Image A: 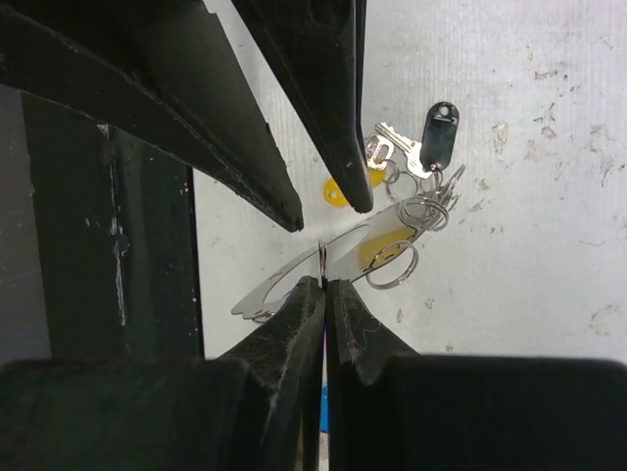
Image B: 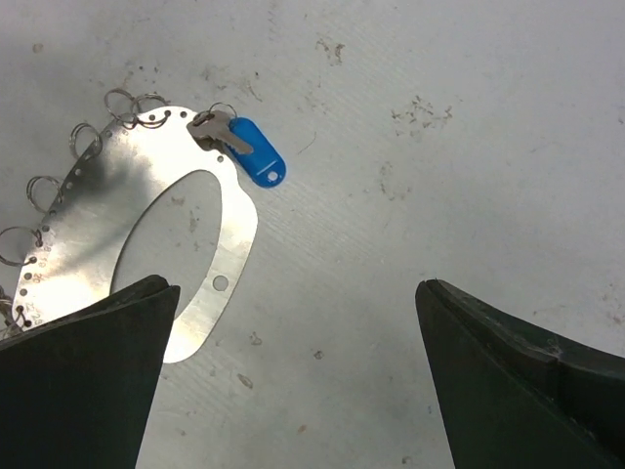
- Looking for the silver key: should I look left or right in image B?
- Left.
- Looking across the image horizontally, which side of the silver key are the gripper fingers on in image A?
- Left.
